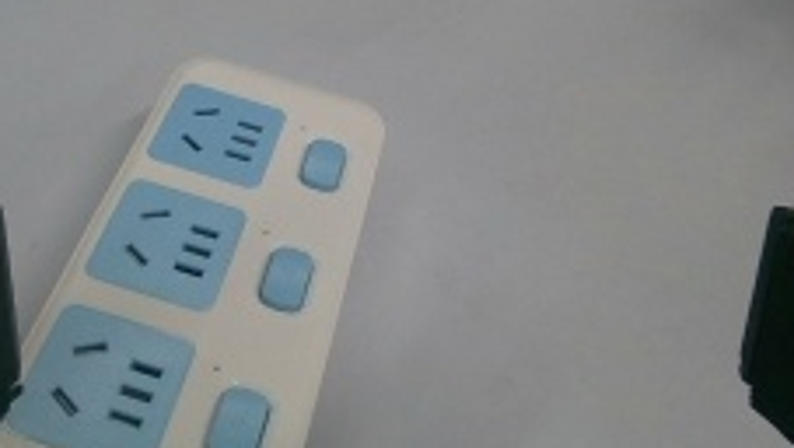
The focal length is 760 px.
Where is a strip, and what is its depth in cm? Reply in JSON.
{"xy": [180, 323], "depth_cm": 19.2}
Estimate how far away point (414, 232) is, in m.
0.257
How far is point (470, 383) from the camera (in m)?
0.226
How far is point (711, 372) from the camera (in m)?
0.241
